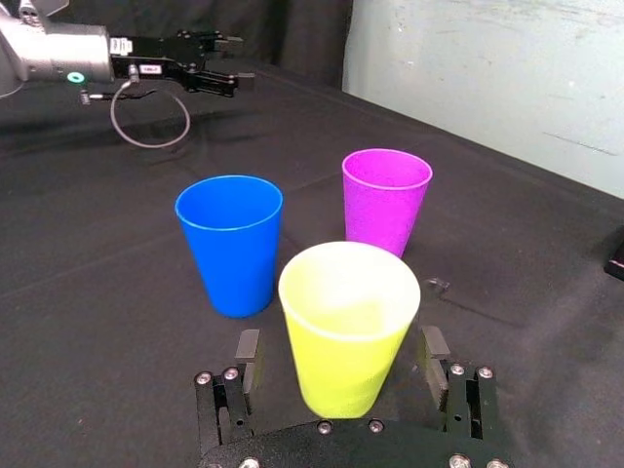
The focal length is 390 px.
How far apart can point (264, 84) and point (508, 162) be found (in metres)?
0.462

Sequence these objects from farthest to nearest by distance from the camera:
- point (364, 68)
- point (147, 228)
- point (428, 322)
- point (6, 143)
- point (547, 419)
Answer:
point (364, 68), point (6, 143), point (147, 228), point (428, 322), point (547, 419)

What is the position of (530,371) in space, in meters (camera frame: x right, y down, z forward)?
(0.133, 0.081, 0.235)

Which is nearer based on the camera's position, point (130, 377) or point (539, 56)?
point (130, 377)

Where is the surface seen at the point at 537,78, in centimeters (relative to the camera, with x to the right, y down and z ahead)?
(39.2, -28.6, 67.2)

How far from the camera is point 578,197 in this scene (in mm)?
412

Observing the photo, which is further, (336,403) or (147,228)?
(147,228)

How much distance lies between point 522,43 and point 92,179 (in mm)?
719

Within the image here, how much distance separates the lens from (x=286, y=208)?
1.244 ft

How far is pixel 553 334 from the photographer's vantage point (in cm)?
25.9

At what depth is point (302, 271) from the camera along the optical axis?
189 millimetres

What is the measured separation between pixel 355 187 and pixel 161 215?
0.654 feet

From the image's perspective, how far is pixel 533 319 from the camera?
0.270 metres

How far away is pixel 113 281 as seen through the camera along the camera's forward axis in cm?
28.8

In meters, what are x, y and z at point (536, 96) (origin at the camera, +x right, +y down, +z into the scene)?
(0.396, -0.259, 0.682)

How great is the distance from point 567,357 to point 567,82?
581mm

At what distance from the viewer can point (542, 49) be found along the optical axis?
0.651 m

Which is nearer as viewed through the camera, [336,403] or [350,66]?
[336,403]

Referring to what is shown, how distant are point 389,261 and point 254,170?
0.288 m

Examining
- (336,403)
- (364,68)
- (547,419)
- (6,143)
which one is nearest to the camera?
(336,403)

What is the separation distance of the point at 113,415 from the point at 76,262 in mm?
150

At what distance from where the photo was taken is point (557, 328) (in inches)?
10.38

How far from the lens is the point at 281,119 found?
0.576 m
